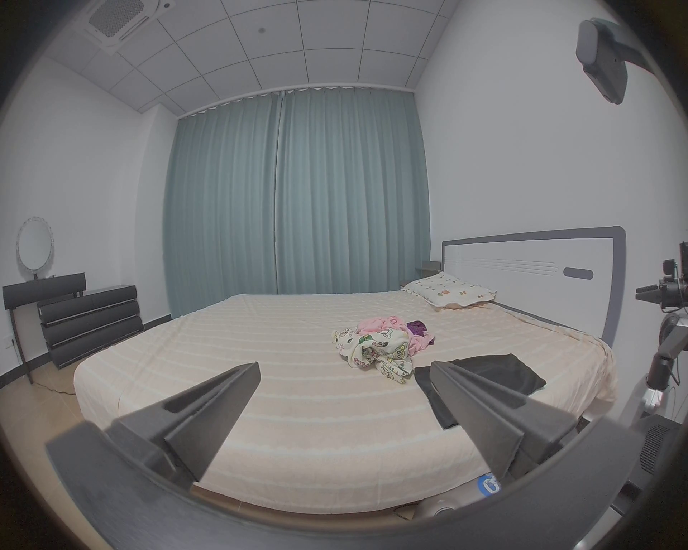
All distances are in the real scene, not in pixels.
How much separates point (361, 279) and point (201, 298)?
1.928 metres

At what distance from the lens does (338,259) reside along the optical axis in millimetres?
1943

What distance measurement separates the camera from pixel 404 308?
1.104 meters

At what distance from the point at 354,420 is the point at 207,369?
479 mm

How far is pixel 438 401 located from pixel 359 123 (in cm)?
247.4

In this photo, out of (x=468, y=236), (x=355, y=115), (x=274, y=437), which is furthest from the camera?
(x=355, y=115)

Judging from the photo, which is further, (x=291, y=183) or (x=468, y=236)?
(x=291, y=183)

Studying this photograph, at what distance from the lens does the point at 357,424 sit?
31.9 centimetres

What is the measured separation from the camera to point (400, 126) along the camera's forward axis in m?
1.782

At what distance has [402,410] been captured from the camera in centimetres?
34.6

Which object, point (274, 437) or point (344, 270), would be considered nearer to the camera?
point (274, 437)

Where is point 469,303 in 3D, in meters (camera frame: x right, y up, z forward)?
(0.782, -0.176, 1.002)

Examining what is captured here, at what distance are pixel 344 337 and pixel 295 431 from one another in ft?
1.144

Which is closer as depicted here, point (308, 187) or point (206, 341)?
point (206, 341)

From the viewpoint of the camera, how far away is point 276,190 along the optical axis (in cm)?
182.7

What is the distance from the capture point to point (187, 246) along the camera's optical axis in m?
1.851

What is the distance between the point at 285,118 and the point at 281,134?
23.3 centimetres

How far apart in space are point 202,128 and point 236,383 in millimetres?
3154

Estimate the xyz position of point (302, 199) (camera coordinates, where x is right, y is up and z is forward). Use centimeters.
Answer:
(-41.9, 79.2, 185.5)

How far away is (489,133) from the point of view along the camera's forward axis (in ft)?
2.761

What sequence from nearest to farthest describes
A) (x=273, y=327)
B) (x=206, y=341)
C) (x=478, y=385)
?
1. (x=478, y=385)
2. (x=206, y=341)
3. (x=273, y=327)

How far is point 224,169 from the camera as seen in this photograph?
5.808 ft

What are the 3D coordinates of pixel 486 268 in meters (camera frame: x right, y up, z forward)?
(0.967, 0.046, 1.061)
